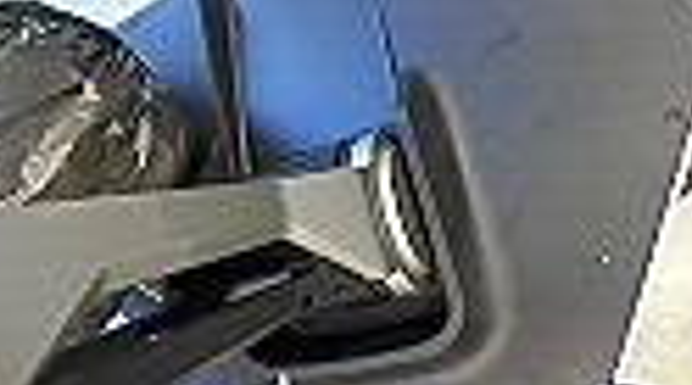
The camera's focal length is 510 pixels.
Find the depth of the spot at <410, 69>.
Answer: 409 millimeters or so.
The spot at <209, 147> is how far from the camera?
Answer: Somewhere near 506 millimeters.
Distance between the spot at <19, 58> and the spot at <125, 376> please
Answer: It's about 264 millimeters.
Quick check: how far is the spot at <348, 114> from the spot at <209, 147>?
Answer: Estimated: 151 millimeters.
How far does the spot at <136, 281> sit from the spot at <320, 8>?
Answer: Just about 357 millimeters.
How far off is the spot at <320, 8> from whoever took this picture?
Answer: 472 millimeters from the camera.
Estimate the distance between the camera and the spot at <348, 114>.
Answer: Around 448 millimeters.
